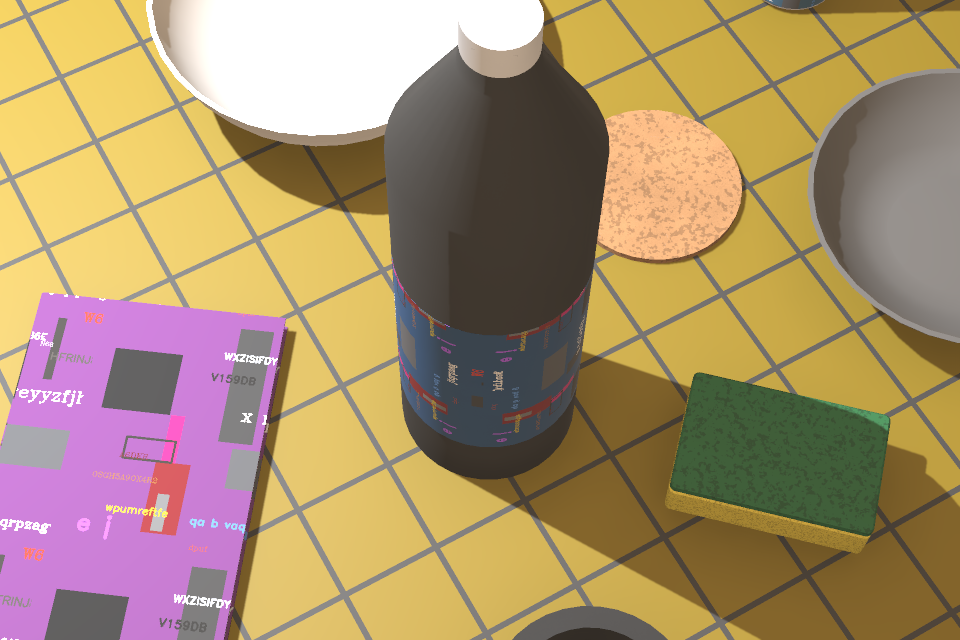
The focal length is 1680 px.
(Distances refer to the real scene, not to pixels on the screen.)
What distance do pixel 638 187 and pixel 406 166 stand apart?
30.2cm

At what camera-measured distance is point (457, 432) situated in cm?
79.5

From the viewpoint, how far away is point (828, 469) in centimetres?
81.0

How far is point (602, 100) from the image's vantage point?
37.35 inches

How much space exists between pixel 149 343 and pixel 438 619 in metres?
0.21

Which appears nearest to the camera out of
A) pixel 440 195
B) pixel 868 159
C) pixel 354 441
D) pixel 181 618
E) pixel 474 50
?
pixel 474 50

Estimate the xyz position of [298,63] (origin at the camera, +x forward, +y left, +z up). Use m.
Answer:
(0.954, 0.103, 0.146)

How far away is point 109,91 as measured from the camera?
94.8 centimetres

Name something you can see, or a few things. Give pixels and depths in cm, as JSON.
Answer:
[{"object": "bottle", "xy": [493, 242], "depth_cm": 63.5}]

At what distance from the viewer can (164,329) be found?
86.5 centimetres

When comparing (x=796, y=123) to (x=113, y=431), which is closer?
(x=113, y=431)

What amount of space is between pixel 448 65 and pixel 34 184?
38.4cm

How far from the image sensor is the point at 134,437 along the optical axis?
836 mm

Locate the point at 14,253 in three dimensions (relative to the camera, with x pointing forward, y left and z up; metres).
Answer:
(0.898, 0.249, 0.036)

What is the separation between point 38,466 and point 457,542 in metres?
0.21

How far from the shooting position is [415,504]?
2.729 feet

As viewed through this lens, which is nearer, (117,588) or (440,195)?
(440,195)

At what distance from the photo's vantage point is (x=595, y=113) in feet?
2.13
